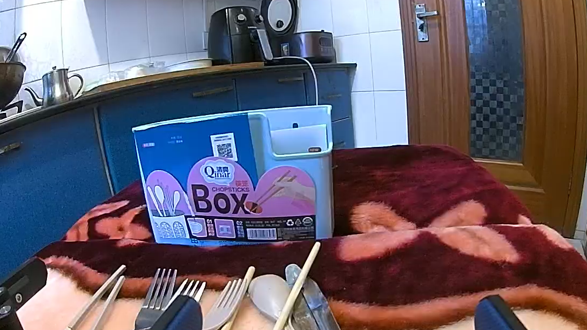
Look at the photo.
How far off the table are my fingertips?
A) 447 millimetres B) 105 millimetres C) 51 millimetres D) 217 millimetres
C
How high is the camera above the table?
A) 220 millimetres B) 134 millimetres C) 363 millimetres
B
